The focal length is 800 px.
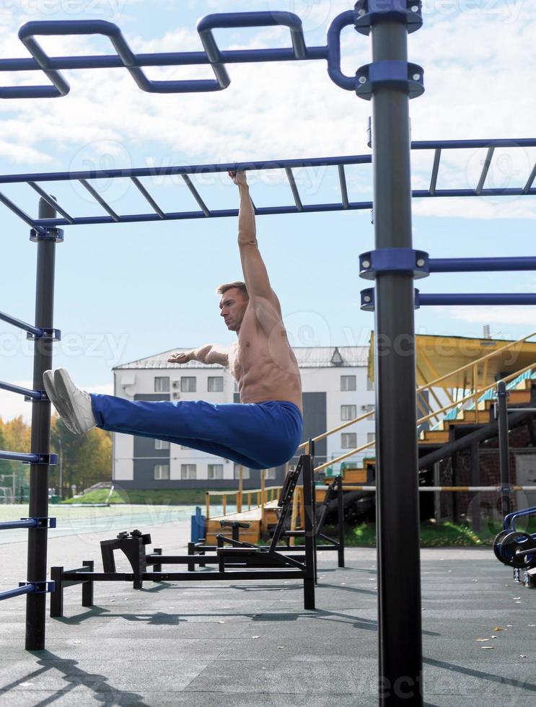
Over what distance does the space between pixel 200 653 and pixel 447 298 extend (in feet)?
8.52

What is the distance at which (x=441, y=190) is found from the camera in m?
4.21

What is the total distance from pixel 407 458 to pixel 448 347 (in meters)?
14.1

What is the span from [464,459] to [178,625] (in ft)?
35.0

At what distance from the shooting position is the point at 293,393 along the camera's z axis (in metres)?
3.70

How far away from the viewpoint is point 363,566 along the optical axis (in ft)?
29.4

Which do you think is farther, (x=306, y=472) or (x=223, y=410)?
(x=306, y=472)

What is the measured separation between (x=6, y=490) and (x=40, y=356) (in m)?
49.6

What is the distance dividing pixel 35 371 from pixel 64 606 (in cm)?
267

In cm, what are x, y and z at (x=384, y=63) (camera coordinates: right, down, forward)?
(30, -74, 203)

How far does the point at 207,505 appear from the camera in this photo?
37.8ft

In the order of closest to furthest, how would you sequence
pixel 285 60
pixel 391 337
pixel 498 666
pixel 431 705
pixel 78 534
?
1. pixel 391 337
2. pixel 285 60
3. pixel 431 705
4. pixel 498 666
5. pixel 78 534

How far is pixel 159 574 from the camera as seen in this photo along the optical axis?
5.56 m

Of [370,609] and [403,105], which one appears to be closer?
[403,105]

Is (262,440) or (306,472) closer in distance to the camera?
(262,440)

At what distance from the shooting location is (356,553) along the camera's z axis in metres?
10.8

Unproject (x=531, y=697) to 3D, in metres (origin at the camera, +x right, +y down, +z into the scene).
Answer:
(1.03, 1.35, 3.13)

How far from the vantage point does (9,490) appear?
52.4 meters

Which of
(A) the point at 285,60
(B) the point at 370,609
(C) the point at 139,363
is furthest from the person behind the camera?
(C) the point at 139,363

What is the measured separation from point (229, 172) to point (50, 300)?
4.76ft

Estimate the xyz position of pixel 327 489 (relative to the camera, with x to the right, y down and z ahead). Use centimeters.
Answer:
(73, 166, 973)

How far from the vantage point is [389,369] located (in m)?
1.93

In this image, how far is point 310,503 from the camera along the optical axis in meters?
6.47
